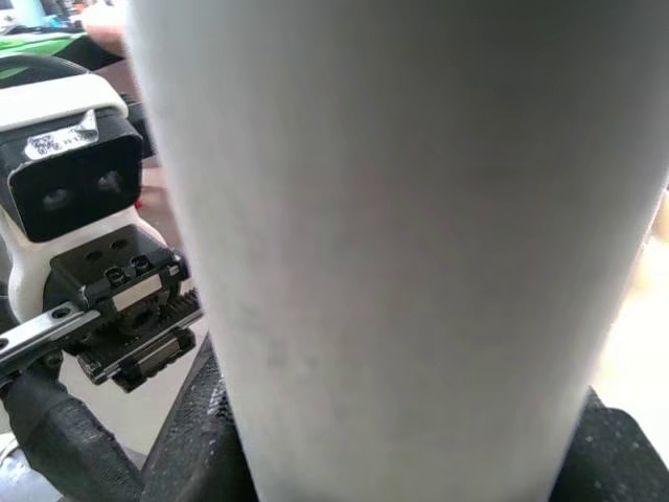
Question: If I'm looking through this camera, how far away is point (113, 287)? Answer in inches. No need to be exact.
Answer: Seen from the camera, point (113, 287) lies at a depth of 6 in.

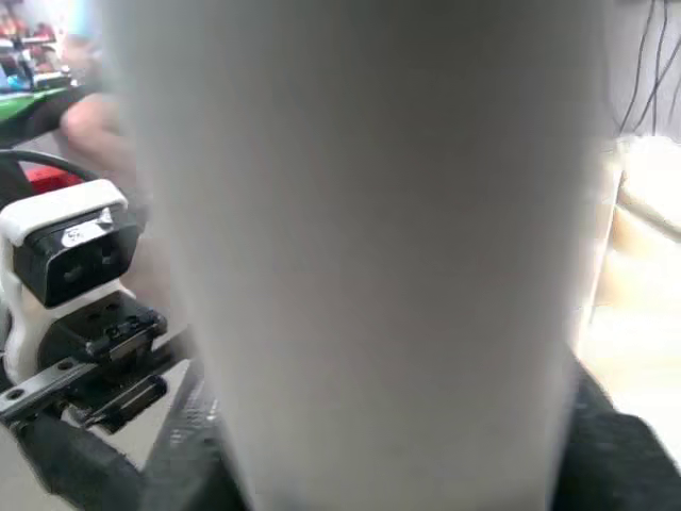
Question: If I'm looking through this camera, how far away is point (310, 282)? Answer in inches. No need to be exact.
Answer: Seen from the camera, point (310, 282) lies at a depth of 2 in.

